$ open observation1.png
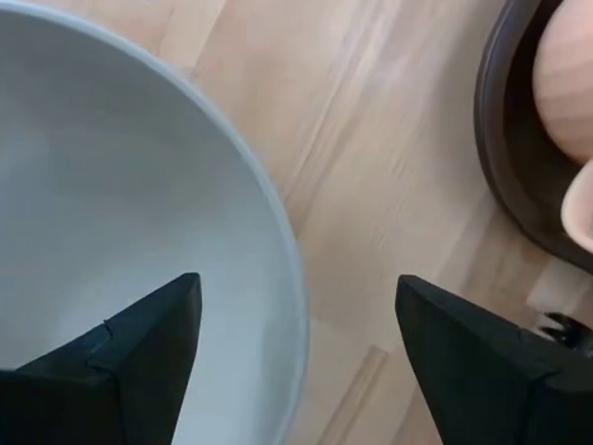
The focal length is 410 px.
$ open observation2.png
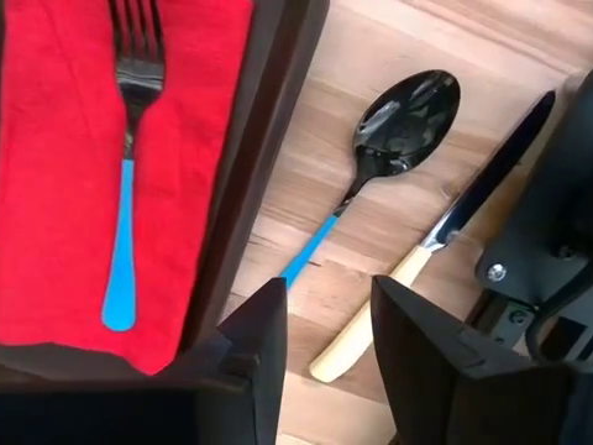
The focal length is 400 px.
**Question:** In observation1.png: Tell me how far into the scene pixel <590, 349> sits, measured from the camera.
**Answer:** About 0.201 m.

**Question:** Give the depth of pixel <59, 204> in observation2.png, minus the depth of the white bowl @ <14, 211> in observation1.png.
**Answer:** 0.067 m.

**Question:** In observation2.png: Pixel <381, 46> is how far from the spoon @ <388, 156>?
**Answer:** About 0.057 m.

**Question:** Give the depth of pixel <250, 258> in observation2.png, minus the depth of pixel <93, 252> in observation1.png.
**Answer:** 0.081 m.

